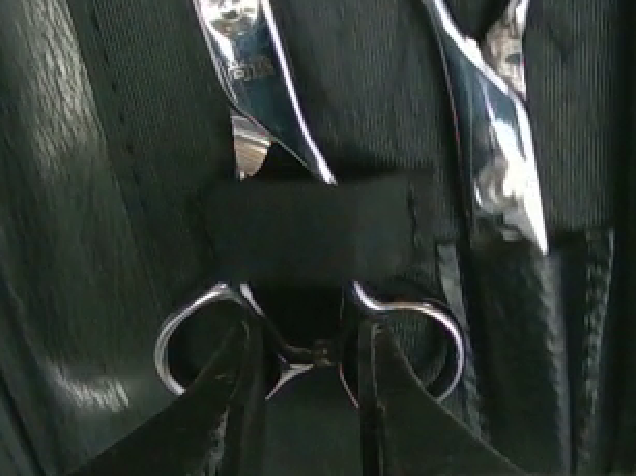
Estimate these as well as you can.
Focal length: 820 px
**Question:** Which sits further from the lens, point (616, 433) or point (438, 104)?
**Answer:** point (616, 433)

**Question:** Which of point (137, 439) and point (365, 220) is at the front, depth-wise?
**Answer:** point (137, 439)

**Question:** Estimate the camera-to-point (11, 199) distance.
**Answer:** 5.5 in

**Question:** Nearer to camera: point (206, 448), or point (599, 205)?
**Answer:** point (206, 448)

